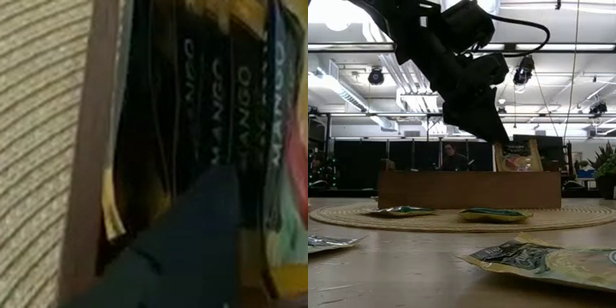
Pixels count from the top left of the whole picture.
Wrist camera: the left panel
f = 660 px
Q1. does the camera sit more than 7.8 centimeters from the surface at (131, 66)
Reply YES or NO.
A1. YES

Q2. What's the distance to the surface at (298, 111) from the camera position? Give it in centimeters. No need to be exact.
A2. I'd estimate 13 centimeters.

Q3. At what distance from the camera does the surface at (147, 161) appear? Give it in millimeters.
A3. The surface at (147, 161) sits about 128 millimeters away.

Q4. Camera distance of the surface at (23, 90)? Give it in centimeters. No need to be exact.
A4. It's roughly 21 centimeters from the lens.

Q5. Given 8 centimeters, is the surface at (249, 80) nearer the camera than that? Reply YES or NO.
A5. NO

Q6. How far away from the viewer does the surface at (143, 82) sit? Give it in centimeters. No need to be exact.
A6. Depth: 13 centimeters.

